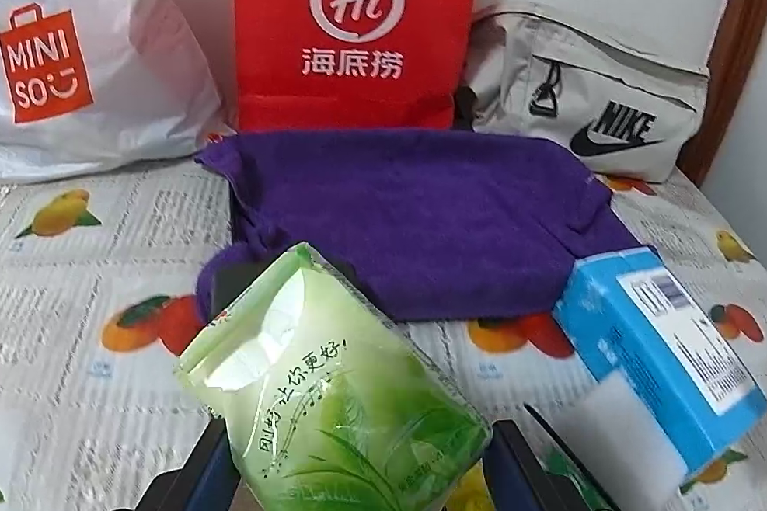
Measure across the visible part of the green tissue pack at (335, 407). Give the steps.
Actual size ≈ 4.8 cm
Endpoints: (250, 487), (409, 340)
Size in the image = √((409 - 250)² + (487 - 340)²) = 217 px
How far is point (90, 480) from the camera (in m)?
0.21
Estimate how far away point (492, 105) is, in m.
0.49
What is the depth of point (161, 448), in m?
0.23
